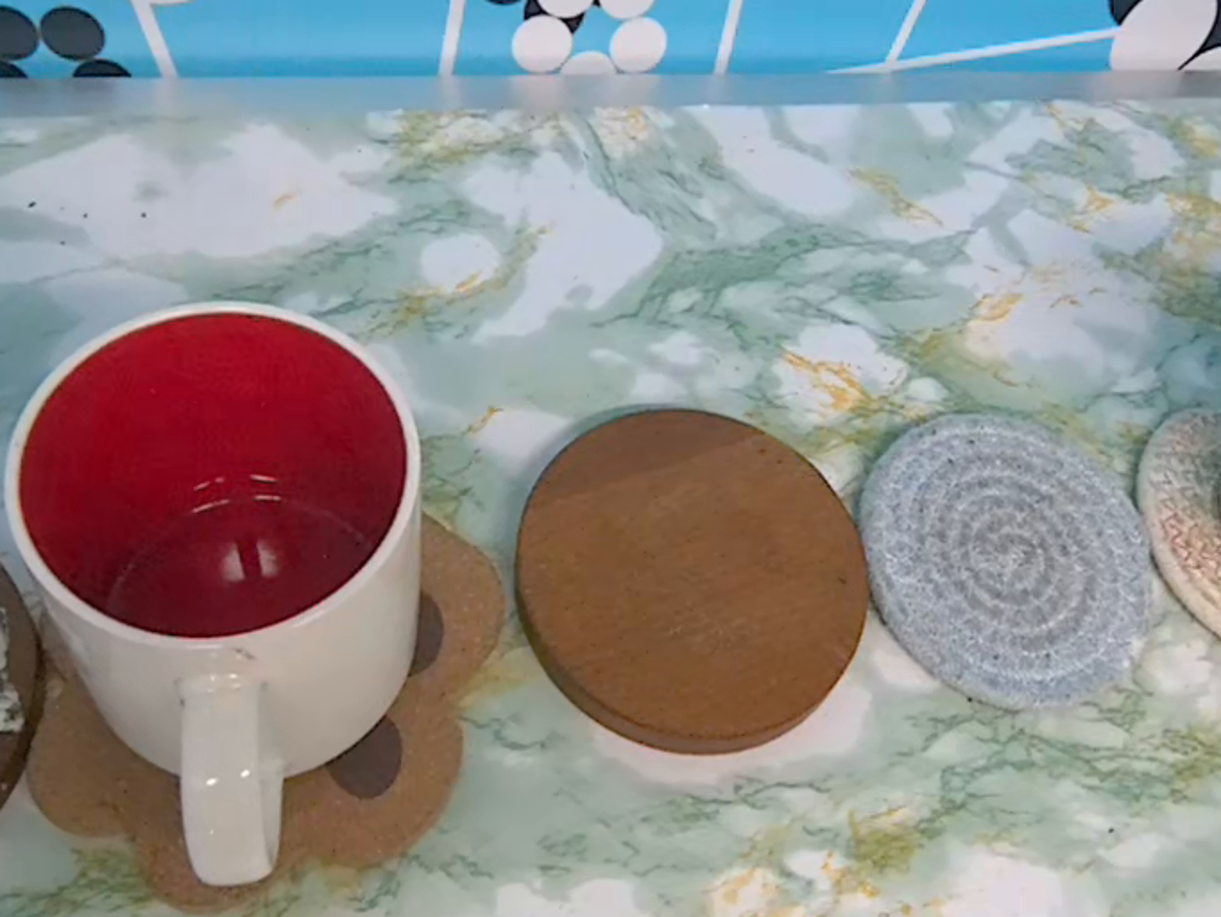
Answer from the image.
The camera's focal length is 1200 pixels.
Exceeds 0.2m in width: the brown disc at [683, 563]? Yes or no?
No.

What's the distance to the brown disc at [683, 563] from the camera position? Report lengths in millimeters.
373mm.

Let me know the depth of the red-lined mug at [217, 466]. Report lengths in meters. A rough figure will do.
0.32m.

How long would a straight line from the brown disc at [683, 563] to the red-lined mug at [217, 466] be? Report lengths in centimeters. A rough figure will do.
14cm.

